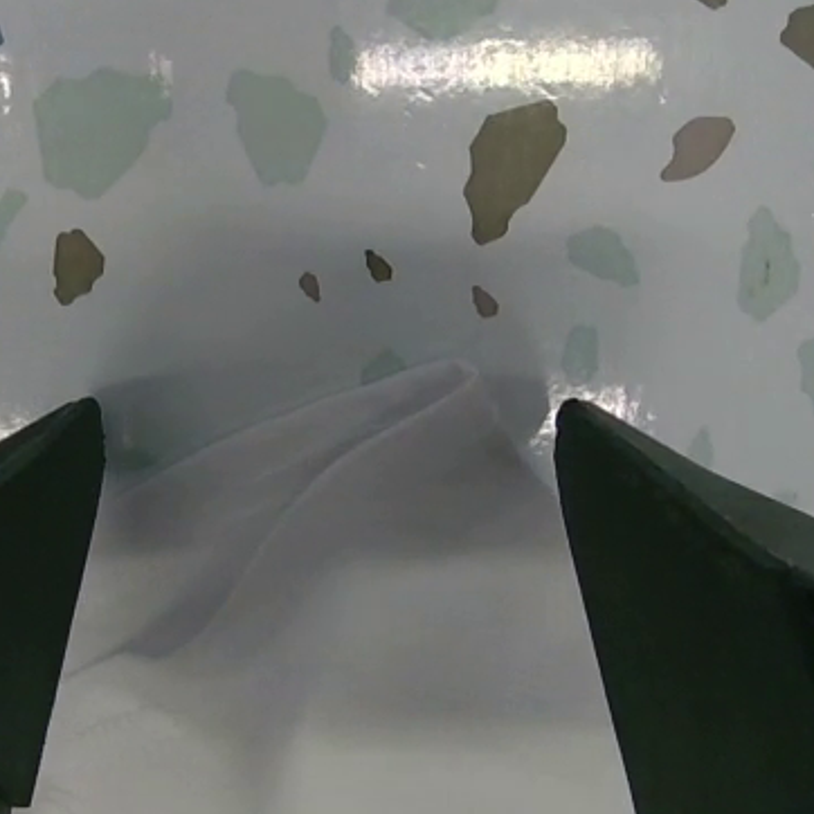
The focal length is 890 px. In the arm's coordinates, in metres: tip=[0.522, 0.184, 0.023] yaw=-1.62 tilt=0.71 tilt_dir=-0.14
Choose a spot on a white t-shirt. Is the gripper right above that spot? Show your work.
White t-shirt: at (340, 576)
Where the gripper would land: (324, 414)
Gap right in the picture: about 0.003 m
Gap up in the picture: about -0.032 m
Picture right, in the arm's axes = (cos(yaw), sin(yaw)) = (cos(-1.62), sin(-1.62)) = (-0.049, -0.999)
Picture up, in the arm's axes = (-sin(yaw), cos(yaw)) = (0.999, -0.049)
Move = gap right * picture right + gap up * picture up = 0.003 * (-0.049, -0.999) + (-0.032) * (0.999, -0.049) = (-0.032, -0.001) m
Goal = tip + move = (0.522, 0.184) + (-0.032, -0.001) = (0.490, 0.183) m
Distance to move = sqrt((-0.032)^2 + (-0.001)^2) = 0.032 m
Lined up (within 0.02 m)? 0.032 >= 0.02, so no
